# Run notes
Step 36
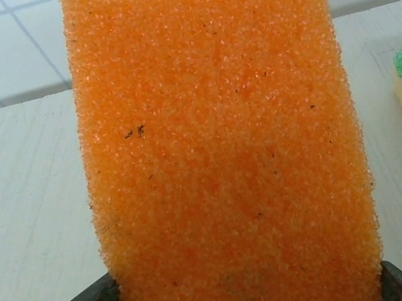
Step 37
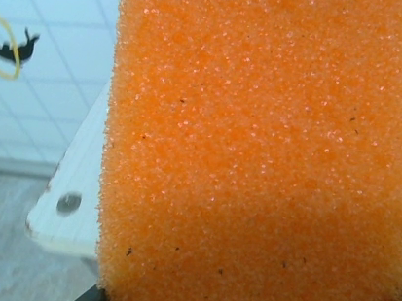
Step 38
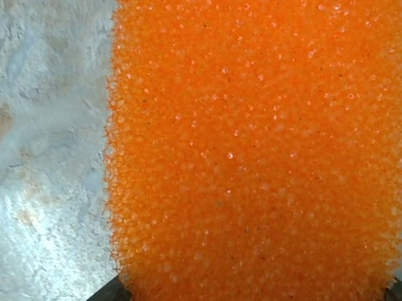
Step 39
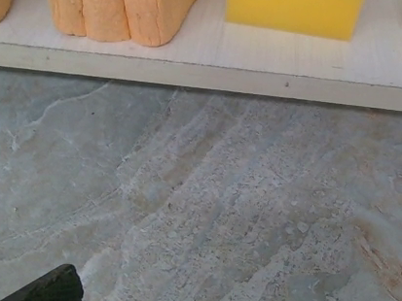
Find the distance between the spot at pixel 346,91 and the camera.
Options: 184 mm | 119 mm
184 mm

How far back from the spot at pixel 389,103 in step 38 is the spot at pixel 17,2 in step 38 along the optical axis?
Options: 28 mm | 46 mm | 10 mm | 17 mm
46 mm

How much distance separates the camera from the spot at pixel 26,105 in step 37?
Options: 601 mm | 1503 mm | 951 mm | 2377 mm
601 mm

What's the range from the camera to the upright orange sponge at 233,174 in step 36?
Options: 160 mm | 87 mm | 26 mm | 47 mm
87 mm

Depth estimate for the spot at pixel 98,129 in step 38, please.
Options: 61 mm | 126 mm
126 mm

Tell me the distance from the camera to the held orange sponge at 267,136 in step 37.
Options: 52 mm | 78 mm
78 mm

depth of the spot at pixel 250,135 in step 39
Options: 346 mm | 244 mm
244 mm

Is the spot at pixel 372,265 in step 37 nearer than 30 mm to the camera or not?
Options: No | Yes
No

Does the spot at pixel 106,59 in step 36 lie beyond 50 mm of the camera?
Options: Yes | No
Yes

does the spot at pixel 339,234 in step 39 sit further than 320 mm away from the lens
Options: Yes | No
No

